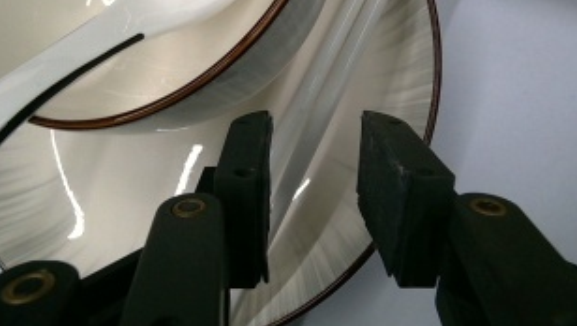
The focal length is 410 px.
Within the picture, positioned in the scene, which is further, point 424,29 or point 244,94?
point 424,29

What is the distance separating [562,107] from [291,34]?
99 millimetres

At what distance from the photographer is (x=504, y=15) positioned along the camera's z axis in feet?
0.457

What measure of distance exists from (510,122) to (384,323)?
82mm

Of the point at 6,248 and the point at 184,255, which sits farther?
the point at 6,248

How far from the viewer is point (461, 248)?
0.069 meters

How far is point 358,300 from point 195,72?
0.106 meters

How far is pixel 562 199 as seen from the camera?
0.133 m

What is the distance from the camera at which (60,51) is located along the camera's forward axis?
102 millimetres

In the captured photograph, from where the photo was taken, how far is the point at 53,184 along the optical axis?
6.60 inches

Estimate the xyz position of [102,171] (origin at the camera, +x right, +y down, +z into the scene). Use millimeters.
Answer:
(-77, 3, 167)

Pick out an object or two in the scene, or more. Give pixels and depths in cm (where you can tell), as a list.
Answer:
- bowl (266, 62): 9.8 cm
- plate (126, 193): 16.4 cm
- white chopsticks (338, 62)
- spoon (107, 25): 11.2 cm

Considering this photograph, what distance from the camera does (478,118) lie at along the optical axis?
0.140m

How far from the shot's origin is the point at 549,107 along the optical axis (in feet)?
0.443

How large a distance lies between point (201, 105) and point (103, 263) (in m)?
0.095

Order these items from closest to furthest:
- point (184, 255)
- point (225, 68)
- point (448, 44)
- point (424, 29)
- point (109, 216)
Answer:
point (184, 255), point (225, 68), point (424, 29), point (448, 44), point (109, 216)

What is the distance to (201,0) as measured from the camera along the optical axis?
13.4 centimetres

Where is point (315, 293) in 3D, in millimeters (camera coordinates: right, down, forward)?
(8, 37, 119)
